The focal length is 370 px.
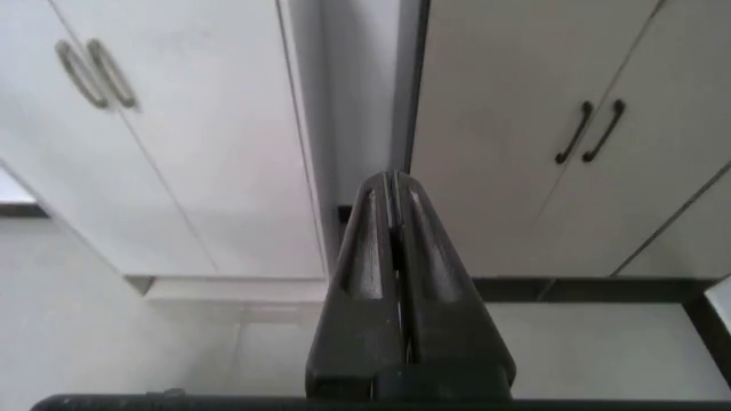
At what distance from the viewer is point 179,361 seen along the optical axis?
0.973 m

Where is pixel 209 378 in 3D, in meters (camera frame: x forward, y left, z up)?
(0.961, 0.397, -0.450)

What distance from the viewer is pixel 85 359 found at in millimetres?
964

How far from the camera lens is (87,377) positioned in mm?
946

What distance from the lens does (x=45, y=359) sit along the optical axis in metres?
0.962

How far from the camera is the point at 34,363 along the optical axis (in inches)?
37.66

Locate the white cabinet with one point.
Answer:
(183,126)

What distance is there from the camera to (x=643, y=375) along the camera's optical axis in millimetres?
1019

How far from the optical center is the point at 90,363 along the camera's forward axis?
3.152 ft

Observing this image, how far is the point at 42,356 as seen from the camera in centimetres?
96.5
